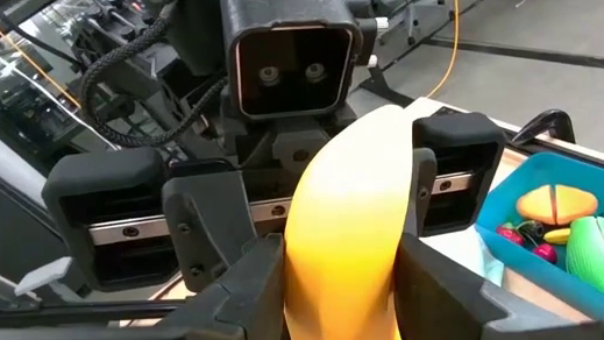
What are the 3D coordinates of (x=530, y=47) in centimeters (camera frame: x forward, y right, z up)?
(229.4, 139.6, 75.0)

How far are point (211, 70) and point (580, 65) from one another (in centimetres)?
232.9

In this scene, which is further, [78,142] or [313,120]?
[78,142]

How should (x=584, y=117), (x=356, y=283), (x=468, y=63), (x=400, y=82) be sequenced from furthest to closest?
1. (x=400, y=82)
2. (x=468, y=63)
3. (x=584, y=117)
4. (x=356, y=283)

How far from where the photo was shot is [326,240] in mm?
84

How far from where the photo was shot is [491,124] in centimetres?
16.5

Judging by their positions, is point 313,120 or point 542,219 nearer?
point 313,120

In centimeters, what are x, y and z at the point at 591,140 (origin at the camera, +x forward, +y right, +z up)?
(153.0, 119.9, 12.2)

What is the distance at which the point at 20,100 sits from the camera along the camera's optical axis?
306.2 centimetres

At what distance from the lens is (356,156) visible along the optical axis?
89 mm

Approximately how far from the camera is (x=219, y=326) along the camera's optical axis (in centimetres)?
5.8

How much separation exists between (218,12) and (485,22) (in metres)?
3.20

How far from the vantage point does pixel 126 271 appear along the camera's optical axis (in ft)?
0.54

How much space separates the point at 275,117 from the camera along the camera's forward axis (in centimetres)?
15.6

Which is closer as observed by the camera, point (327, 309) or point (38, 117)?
point (327, 309)

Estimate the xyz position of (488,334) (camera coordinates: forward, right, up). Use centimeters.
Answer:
(5.6, 2.9, -2.5)

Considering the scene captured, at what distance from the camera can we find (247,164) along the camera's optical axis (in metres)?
0.16

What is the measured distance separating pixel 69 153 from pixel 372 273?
3.84 meters

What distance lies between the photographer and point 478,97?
2153mm

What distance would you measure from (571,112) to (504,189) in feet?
5.39

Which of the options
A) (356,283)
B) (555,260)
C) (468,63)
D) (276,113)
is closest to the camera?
(356,283)

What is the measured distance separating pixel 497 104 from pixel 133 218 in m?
2.22

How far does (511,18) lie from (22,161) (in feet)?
12.74
